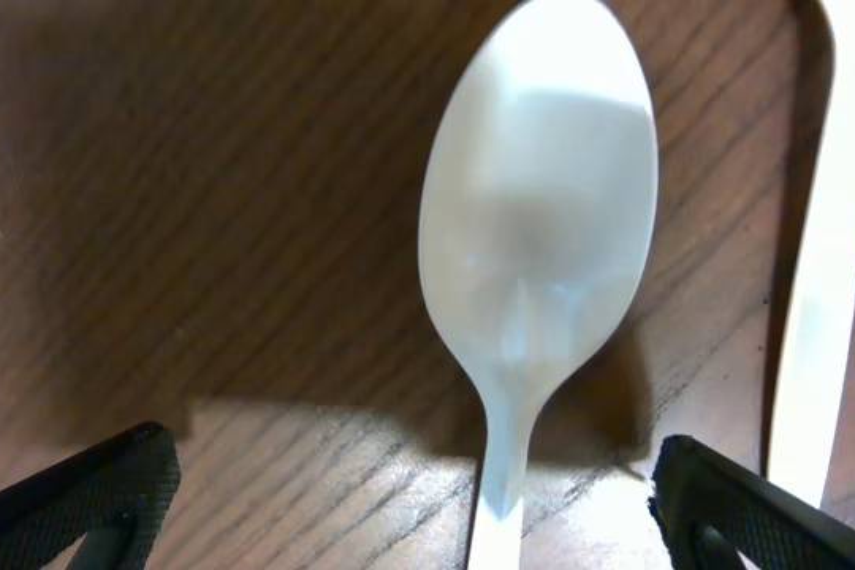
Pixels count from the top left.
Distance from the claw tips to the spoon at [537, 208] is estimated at 5.3 centimetres.
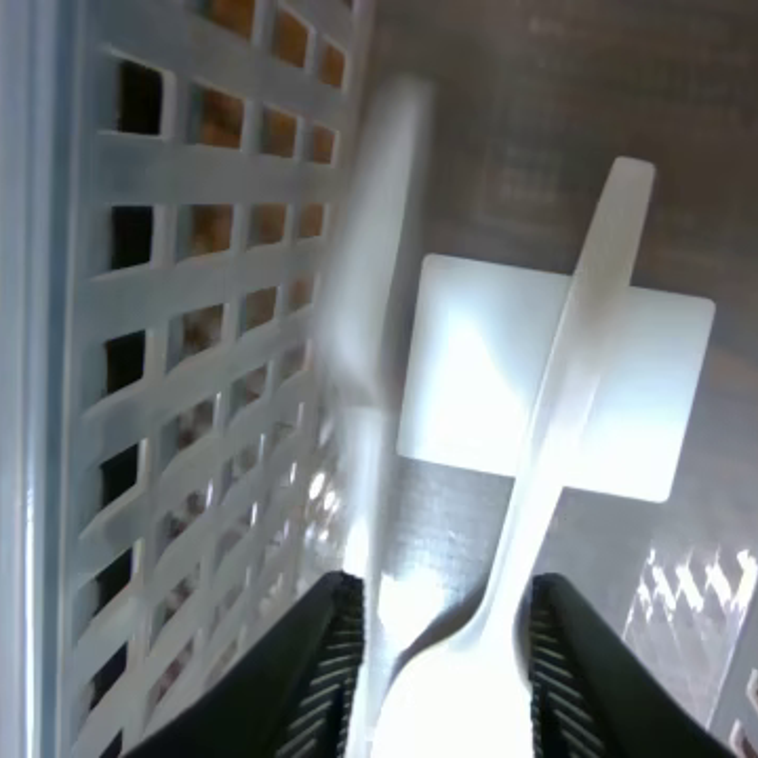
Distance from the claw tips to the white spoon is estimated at 8.3 centimetres.
